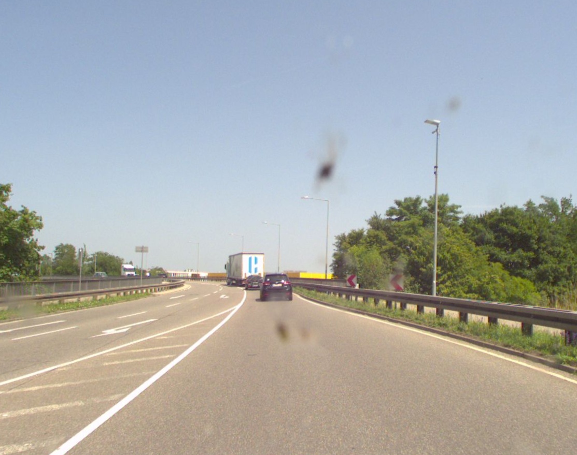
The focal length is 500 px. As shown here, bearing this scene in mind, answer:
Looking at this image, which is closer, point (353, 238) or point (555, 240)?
point (555, 240)

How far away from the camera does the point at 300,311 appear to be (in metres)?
20.1

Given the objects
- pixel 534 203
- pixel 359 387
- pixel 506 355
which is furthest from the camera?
pixel 534 203

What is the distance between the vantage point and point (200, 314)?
1958cm

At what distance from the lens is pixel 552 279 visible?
38.4 m

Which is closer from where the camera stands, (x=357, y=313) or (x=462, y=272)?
(x=357, y=313)

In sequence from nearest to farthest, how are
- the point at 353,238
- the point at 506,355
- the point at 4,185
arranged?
the point at 506,355 → the point at 4,185 → the point at 353,238

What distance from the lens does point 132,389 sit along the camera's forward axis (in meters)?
6.65

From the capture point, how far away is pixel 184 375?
294 inches

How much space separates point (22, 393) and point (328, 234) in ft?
138

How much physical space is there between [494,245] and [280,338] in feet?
112

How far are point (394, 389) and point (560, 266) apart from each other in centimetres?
3767

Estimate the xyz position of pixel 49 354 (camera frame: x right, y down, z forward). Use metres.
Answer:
(-4.65, 2.46, 9.70)

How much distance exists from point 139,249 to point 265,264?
895 inches

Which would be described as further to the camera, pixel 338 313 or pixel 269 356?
pixel 338 313

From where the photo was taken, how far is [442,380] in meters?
6.82

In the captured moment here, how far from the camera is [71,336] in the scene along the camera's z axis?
501 inches

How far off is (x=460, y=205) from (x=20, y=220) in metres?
36.4

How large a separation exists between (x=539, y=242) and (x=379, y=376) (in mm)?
39416

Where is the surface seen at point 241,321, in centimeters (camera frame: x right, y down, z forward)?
(-153, 308, 1642)

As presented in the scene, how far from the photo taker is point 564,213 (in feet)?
159

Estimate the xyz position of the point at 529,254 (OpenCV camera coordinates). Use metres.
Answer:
(18.76, 2.20, 38.84)

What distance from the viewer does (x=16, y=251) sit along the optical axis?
25739mm
